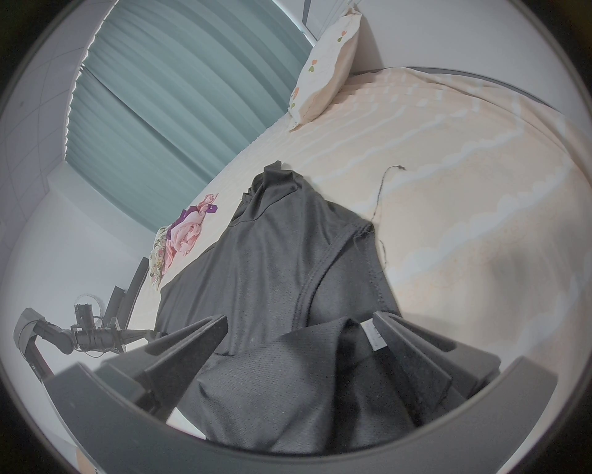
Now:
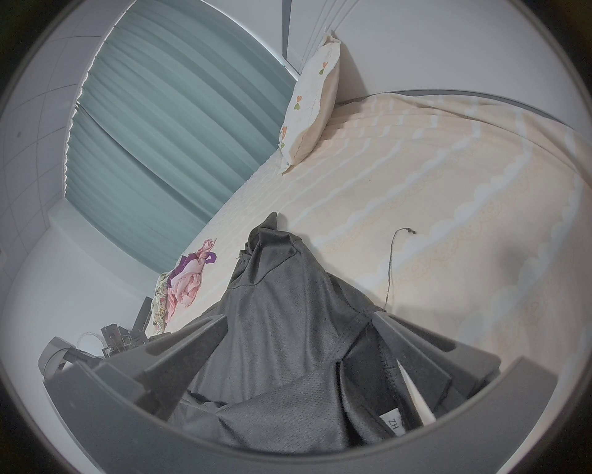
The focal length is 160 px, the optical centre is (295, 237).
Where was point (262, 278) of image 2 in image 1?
[263, 213]
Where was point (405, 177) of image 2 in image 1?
[403, 133]
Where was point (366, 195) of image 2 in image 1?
[366, 145]
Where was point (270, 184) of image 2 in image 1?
[277, 142]
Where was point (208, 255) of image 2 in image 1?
[209, 206]
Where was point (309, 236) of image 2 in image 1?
[310, 176]
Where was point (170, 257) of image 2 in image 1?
[170, 217]
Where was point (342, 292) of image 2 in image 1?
[335, 210]
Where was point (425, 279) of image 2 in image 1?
[411, 203]
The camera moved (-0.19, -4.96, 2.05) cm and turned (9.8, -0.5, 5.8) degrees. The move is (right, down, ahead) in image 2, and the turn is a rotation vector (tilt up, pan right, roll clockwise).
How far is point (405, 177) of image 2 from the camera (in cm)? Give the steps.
In image 1: (403, 133)
Lens distortion: too large to triangulate
Depth ≈ 16.2 cm
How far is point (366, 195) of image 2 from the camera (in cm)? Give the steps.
In image 1: (366, 145)
Lens distortion: too large to triangulate
Depth ≈ 19.4 cm
